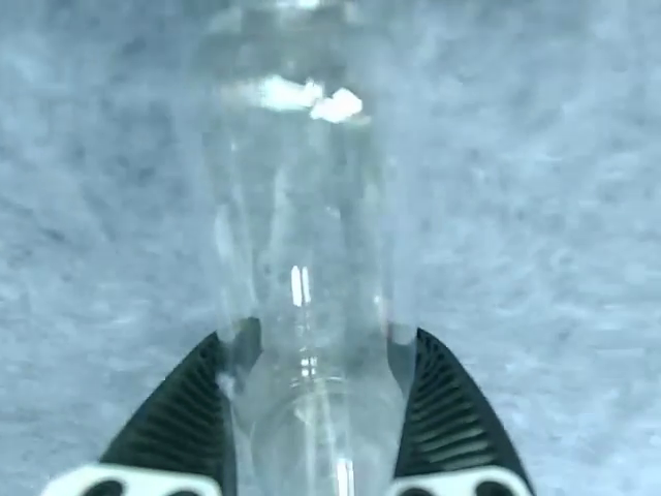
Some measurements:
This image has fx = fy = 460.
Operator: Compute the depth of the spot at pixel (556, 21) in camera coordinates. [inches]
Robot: It's roughly 3.3in from the lens.
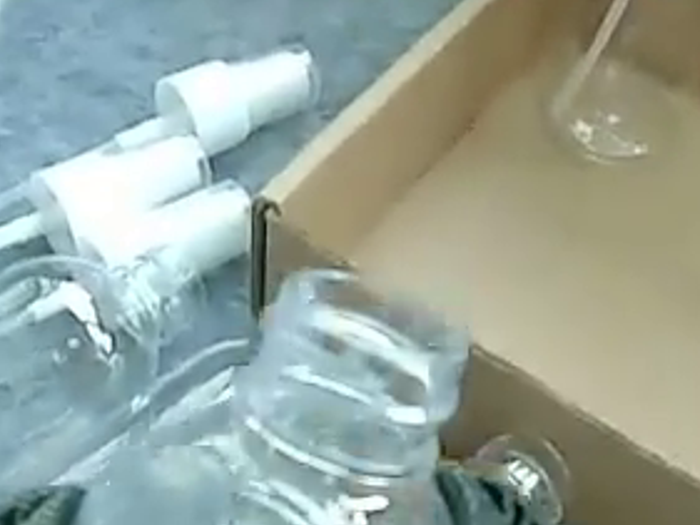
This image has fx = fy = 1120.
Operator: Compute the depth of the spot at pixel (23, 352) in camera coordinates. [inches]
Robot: It's roughly 10.0in from the lens.
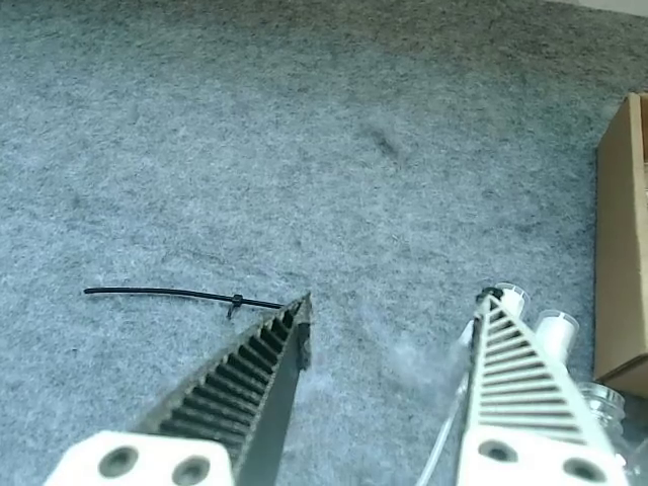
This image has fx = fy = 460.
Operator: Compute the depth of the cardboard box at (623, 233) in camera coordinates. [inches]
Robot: It's roughly 8.2in from the lens.
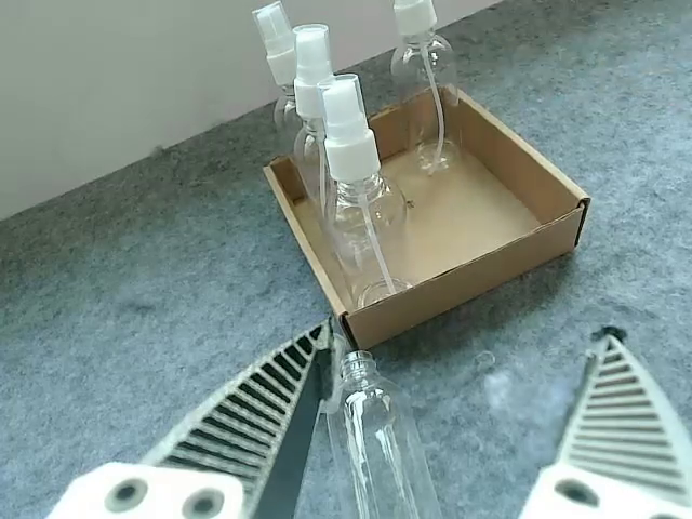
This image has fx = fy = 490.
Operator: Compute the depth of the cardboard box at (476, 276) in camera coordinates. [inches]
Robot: It's roughly 10.6in from the lens.
